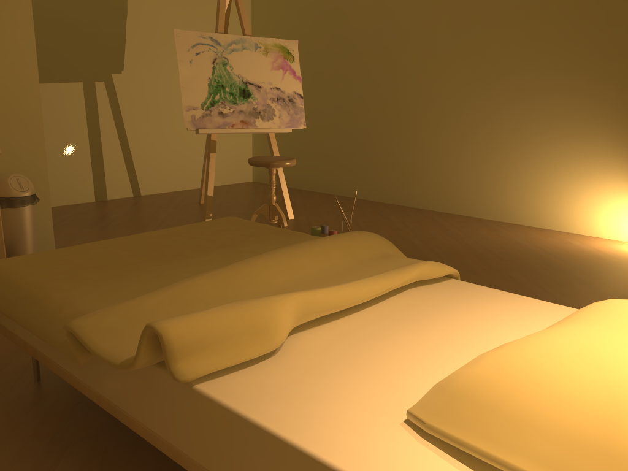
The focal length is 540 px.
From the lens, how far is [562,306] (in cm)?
161

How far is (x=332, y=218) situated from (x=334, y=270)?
2.83m

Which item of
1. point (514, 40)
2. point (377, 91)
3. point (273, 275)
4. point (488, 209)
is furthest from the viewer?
point (377, 91)

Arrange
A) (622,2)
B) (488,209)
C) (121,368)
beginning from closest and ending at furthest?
(121,368)
(622,2)
(488,209)

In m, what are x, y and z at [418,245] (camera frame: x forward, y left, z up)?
(3.79, -0.73, -0.07)

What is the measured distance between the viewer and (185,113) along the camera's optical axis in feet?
13.0

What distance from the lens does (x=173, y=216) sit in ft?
14.8

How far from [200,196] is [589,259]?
3294 mm

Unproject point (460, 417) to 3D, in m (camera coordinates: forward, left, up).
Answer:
(0.92, -0.25, -0.31)

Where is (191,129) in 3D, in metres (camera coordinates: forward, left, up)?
(3.97, 0.89, 0.78)

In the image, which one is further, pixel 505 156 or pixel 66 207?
pixel 66 207

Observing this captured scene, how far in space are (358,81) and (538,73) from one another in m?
1.73

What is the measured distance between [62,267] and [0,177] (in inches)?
62.3

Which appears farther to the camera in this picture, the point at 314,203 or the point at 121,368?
the point at 314,203

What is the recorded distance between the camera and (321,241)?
6.12 ft

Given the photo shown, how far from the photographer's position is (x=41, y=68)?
454 cm

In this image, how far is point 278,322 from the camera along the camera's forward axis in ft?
4.06

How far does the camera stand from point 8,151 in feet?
10.4

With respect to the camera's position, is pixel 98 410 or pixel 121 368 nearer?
pixel 121 368

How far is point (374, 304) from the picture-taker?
1.59 meters

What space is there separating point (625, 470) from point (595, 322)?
42cm

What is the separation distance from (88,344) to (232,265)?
0.48m

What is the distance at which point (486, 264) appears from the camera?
3.36m
